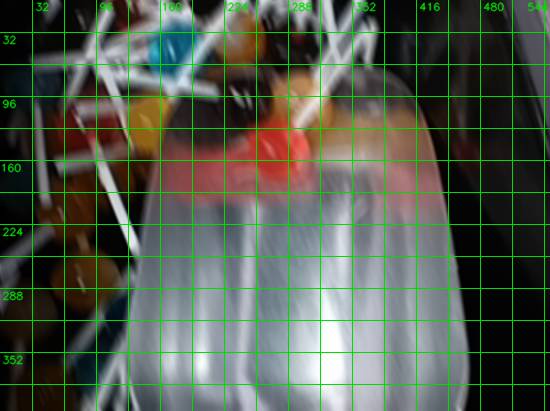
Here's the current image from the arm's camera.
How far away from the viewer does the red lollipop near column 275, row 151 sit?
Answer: 12.8 centimeters.
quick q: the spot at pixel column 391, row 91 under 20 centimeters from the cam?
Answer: Yep.
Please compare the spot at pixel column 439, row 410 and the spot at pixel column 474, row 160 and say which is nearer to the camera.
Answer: The spot at pixel column 439, row 410.
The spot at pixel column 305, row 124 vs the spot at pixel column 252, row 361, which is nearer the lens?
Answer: The spot at pixel column 252, row 361.
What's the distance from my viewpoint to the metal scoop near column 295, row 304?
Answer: 11.0 centimeters.
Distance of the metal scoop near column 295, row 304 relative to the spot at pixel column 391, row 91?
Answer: 5.6 centimeters.
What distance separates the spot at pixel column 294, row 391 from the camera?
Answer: 10.0 centimeters.
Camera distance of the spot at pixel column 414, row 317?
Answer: 10.5 centimeters.
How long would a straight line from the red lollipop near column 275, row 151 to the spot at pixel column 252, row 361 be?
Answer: 4.5 centimeters.
